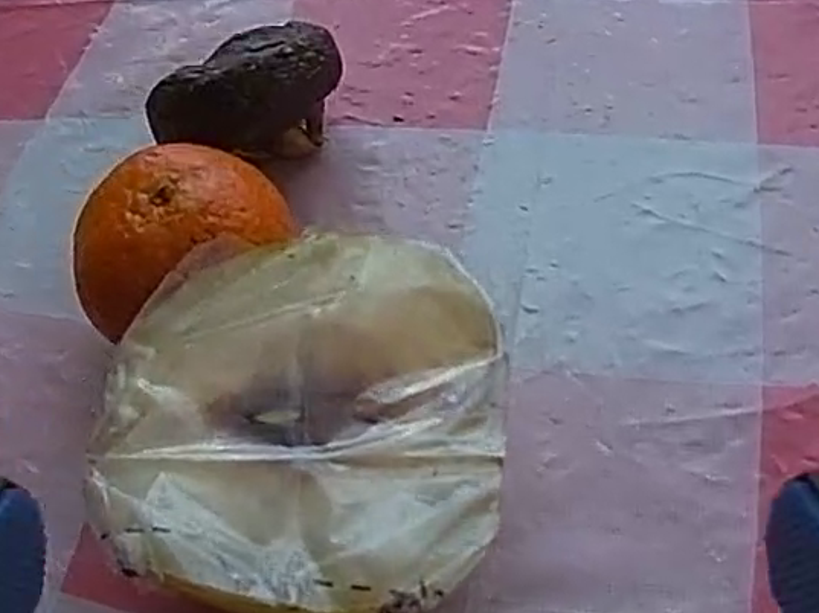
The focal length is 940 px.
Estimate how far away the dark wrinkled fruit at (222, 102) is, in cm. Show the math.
Actual size ≈ 4.1 cm
Edges: (147, 118), (341, 78)
Apparent size = sqrt((341 - 147)^2 + (118 - 78)^2) = 198 px
Depth = focal length * actual size / apparent size = 940 * 4.1 / 198 = 19.5 cm
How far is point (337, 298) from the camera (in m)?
0.14
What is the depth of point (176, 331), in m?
0.13
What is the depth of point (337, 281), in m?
0.14
